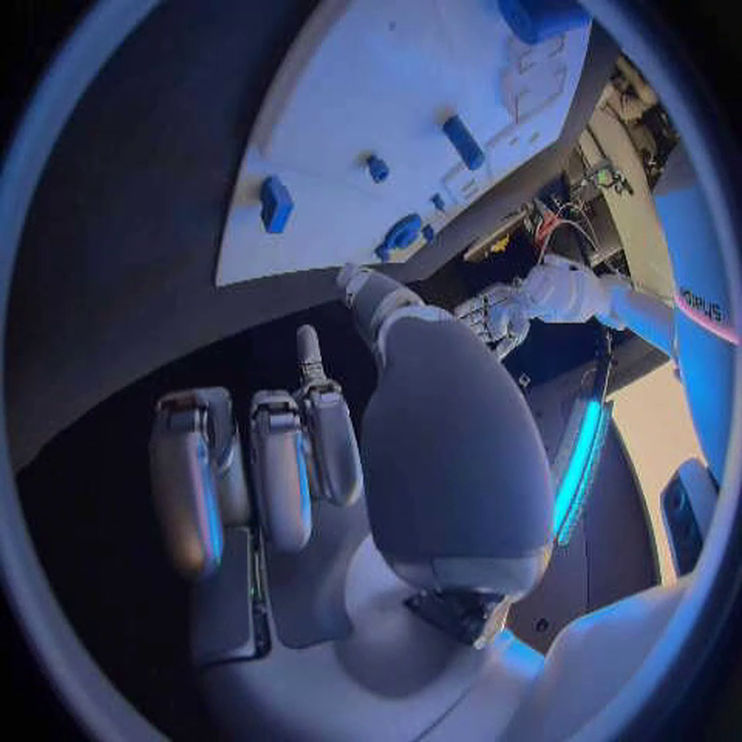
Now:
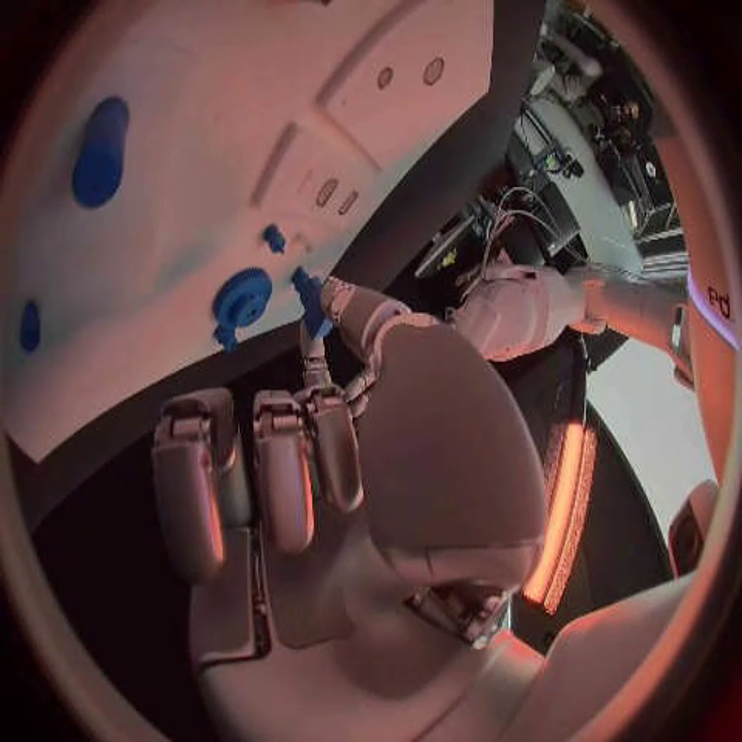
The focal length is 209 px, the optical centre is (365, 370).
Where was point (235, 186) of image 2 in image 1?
[444, 169]
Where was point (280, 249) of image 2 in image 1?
[441, 209]
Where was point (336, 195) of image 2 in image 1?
[469, 187]
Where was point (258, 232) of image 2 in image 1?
[432, 195]
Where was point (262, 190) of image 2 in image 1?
[449, 175]
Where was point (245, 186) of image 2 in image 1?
[446, 170]
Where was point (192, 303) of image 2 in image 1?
[385, 220]
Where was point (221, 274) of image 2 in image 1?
[406, 210]
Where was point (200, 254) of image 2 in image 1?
[412, 194]
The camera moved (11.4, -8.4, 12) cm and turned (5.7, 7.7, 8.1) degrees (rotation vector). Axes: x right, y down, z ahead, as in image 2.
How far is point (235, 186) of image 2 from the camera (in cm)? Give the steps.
Same point in image 1: (444, 169)
Lens distortion: too large to triangulate
Estimated depth ~ 9.1 cm
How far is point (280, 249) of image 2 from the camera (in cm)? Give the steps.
Same point in image 1: (441, 209)
Lens distortion: too large to triangulate
Estimated depth ~ 15.1 cm
